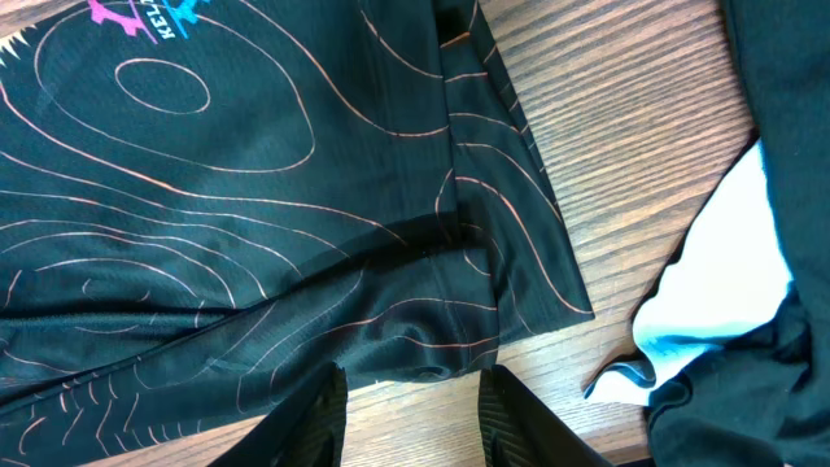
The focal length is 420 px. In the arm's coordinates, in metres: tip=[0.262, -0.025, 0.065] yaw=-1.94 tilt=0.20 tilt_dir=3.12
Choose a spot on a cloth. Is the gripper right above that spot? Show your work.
Cloth: pixel (280, 214)
Going straight down, the gripper lands at: (398, 214)
Gap right in the image ≈ -0.043 m
Gap up in the image ≈ 0.000 m
Image right, in the arm's axes = (cos(yaw), sin(yaw)) = (cos(-1.94), sin(-1.94)) = (-0.361, -0.933)
Image up, in the arm's axes = (-sin(yaw), cos(yaw)) = (0.933, -0.361)
Move = gap right × image right + gap up × image up = -0.043 × (-0.361, -0.933) + 0.000 × (0.933, -0.361) = (0.016, 0.040) m
Goal = tip + move = (0.262, -0.025) + (0.016, 0.040) = (0.278, 0.015) m
Distance to move = √(0.016² + 0.040²) = 0.043 m
Lined up (within 0.02 m)? 0.043 ≥ 0.02, so no
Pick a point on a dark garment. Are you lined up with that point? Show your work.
Dark garment: pixel (742, 409)
Going straight down, the gripper lands at: (398, 214)
Gap right in the image ≈ 0.172 m
Gap up in the image ≈ -0.112 m
Image right, in the arm's axes = (cos(yaw), sin(yaw)) = (cos(-1.94), sin(-1.94)) = (-0.361, -0.933)
Image up, in the arm's axes = (-sin(yaw), cos(yaw)) = (0.933, -0.361)
Move = gap right × image right + gap up × image up = 0.172 × (-0.361, -0.933) + (-0.112) × (0.933, -0.361) = (-0.167, -0.120) m
Goal = tip + move = (0.262, -0.025) + (-0.167, -0.120) = (0.095, -0.145) m
Distance to move = √((-0.167)² + (-0.120)²) = 0.206 m
Lined up (within 0.02 m)? 0.206 ≥ 0.02, so no
